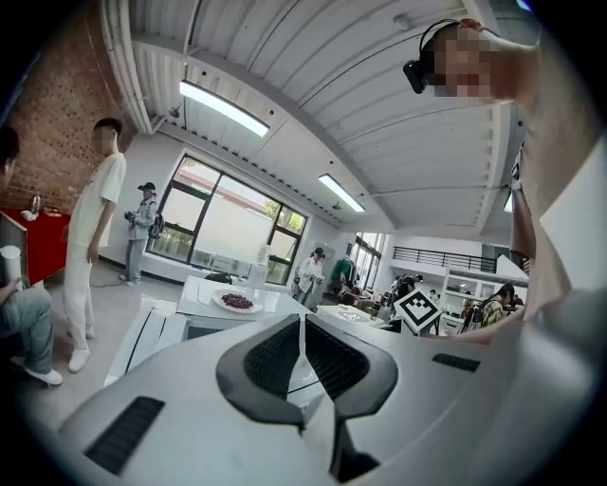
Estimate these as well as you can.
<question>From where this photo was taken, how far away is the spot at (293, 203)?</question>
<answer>approximately 3.87 meters</answer>
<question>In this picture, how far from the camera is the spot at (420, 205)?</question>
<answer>approximately 2.34 meters</answer>
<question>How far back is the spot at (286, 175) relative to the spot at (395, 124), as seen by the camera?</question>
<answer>approximately 1.85 meters</answer>
